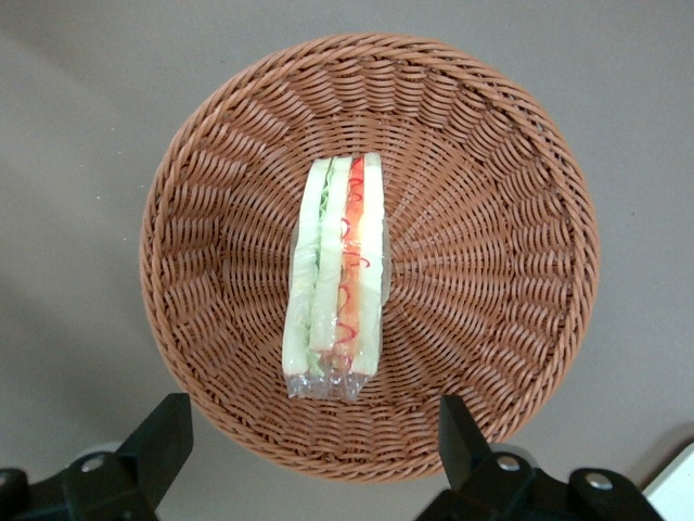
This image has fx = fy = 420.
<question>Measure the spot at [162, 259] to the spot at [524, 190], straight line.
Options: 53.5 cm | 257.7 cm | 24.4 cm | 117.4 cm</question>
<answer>24.4 cm</answer>
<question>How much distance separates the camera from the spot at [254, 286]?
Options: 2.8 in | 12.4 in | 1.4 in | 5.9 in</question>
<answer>12.4 in</answer>
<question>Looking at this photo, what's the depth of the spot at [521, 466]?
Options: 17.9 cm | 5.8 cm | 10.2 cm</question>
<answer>10.2 cm</answer>
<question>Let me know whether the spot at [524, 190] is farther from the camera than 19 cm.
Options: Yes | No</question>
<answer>Yes</answer>
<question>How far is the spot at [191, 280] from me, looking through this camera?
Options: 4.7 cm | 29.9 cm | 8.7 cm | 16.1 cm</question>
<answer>29.9 cm</answer>
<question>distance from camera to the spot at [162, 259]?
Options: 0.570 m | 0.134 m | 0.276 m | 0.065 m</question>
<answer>0.276 m</answer>
